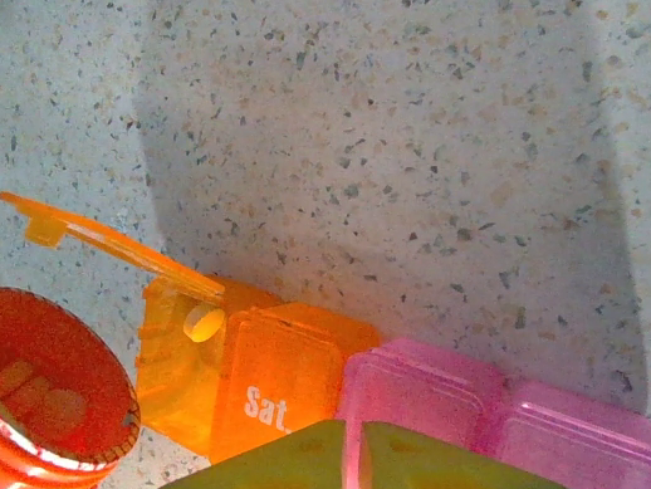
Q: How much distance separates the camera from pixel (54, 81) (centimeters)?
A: ~17.3 centimeters
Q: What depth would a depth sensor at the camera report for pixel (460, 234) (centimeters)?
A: ~10.6 centimeters
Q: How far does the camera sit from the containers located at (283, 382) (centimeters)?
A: ~10.1 centimeters
